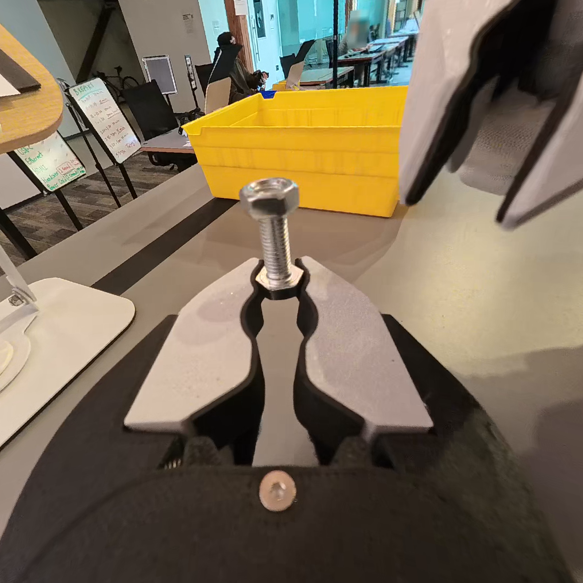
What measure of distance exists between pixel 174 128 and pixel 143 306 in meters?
3.26

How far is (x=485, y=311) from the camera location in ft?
0.79

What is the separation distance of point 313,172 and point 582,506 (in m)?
0.33

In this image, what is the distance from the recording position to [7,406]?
0.21 m

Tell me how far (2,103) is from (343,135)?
10.77 inches

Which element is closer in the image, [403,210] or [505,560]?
[505,560]

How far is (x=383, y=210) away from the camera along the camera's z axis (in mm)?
347

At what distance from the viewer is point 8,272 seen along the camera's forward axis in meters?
0.25

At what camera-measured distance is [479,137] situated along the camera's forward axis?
0.399 ft

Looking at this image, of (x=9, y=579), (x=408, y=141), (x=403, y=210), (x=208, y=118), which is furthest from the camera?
(x=208, y=118)

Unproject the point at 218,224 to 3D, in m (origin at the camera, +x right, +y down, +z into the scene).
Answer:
(-0.099, -0.089, 0.387)

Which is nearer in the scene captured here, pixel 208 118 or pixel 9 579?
pixel 9 579

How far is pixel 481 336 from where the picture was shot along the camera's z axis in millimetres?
223

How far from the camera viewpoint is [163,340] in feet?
0.27

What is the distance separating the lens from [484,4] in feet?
0.24

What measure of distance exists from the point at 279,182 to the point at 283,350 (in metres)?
0.16

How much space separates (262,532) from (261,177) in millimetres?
386

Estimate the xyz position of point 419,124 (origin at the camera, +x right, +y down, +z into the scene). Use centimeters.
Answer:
(3.2, -4.2, 7.5)

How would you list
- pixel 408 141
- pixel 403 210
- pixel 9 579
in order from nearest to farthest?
pixel 9 579 < pixel 408 141 < pixel 403 210

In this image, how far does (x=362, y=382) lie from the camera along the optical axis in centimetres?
7.3

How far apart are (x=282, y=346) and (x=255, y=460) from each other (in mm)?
82

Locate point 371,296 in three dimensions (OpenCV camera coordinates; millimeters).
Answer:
(69, 5, 263)
